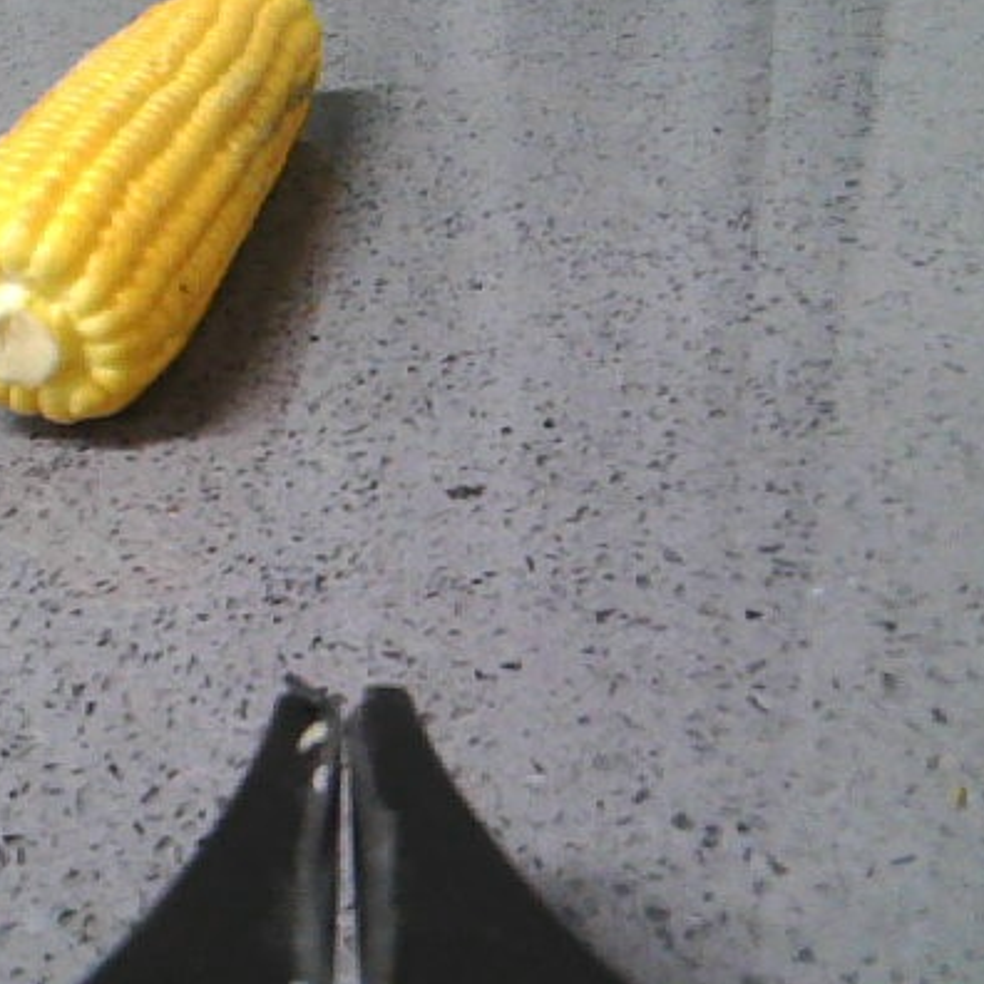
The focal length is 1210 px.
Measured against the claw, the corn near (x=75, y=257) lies left.
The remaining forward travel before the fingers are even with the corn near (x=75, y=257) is 4.1 in.
